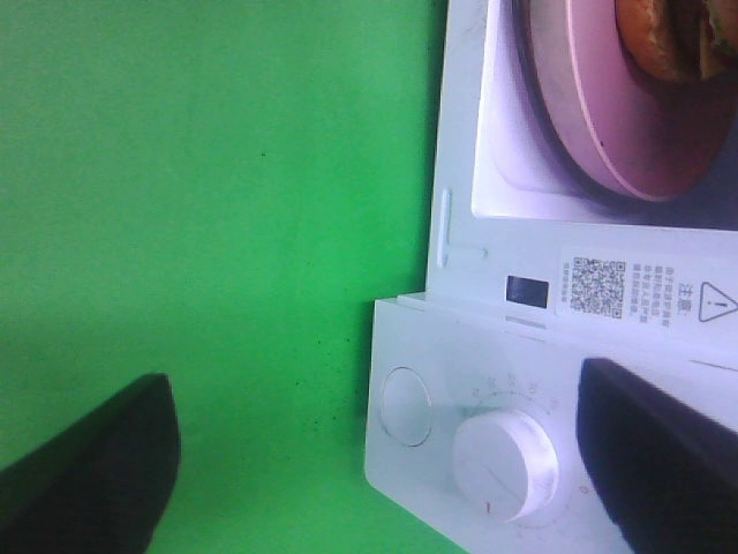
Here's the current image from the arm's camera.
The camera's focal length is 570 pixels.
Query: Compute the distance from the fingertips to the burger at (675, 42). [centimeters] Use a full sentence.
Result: Measured from the fingertips, the burger at (675, 42) is 28.8 centimetres away.
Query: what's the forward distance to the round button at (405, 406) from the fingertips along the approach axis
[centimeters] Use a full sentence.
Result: Along the gripper's pointing direction, the round button at (405, 406) lies ahead of the fingertips by 12.7 centimetres.
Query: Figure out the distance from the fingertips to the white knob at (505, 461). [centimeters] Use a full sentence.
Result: The distance separating the white knob at (505, 461) from the fingertips is 10.6 centimetres.
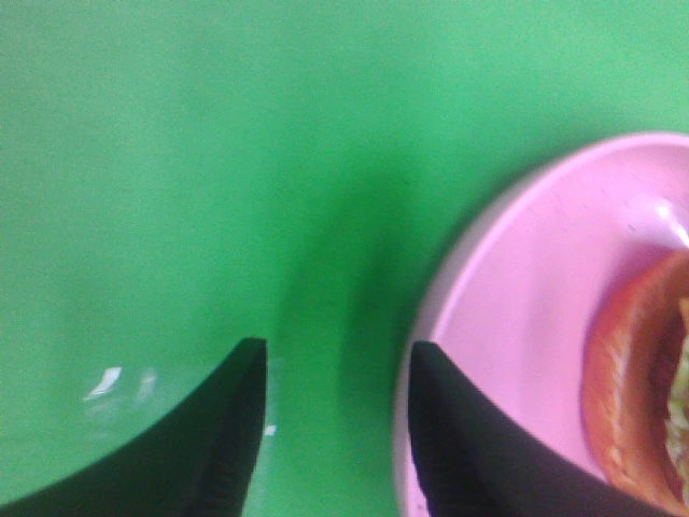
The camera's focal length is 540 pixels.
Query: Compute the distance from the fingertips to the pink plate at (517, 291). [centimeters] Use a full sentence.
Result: Measured from the fingertips, the pink plate at (517, 291) is 10.2 centimetres away.
